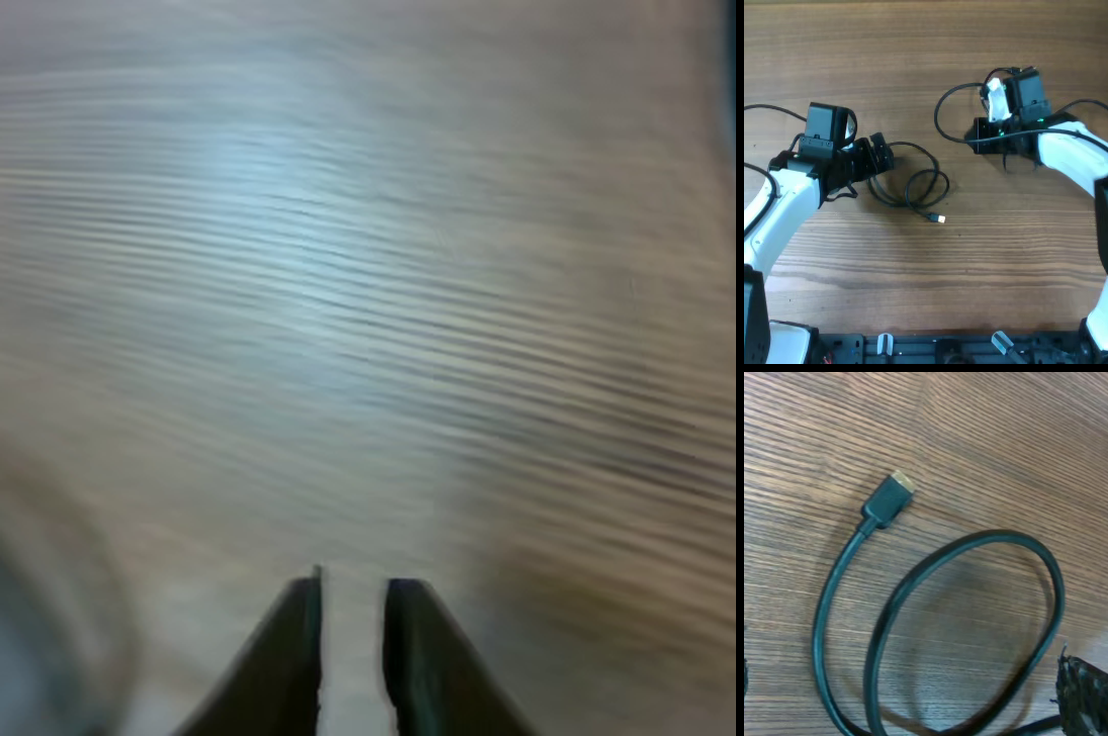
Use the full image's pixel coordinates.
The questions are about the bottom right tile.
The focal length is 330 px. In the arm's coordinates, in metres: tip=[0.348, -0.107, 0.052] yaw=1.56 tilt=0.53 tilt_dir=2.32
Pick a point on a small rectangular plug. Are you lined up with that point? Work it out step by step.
Small rectangular plug: at (889, 497)
Where the gripper would land: (850, 612)
Error right in the image ≈ 0.015 m
Error up in the image ≈ 0.053 m
Image right, in the arm's axes = (cos(yaw), sin(yaw)) = (cos(1.56), sin(1.56)) = (0.011, 1.000)
Image up, in the arm's axes = (-sin(yaw), cos(yaw)) = (-1.000, 0.011)
Move = error right · image right + error up · image up = 0.015 · (0.011, 1.000) + 0.053 · (-1.000, 0.011) = (-0.053, 0.016) m
Target = tip + move = (0.348, -0.107) + (-0.053, 0.016) = (0.295, -0.091) m
Distance to move = √((-0.053)² + 0.016²) = 0.055 m
Lined up (within 0.02 m)? 0.055 ≥ 0.02, so no
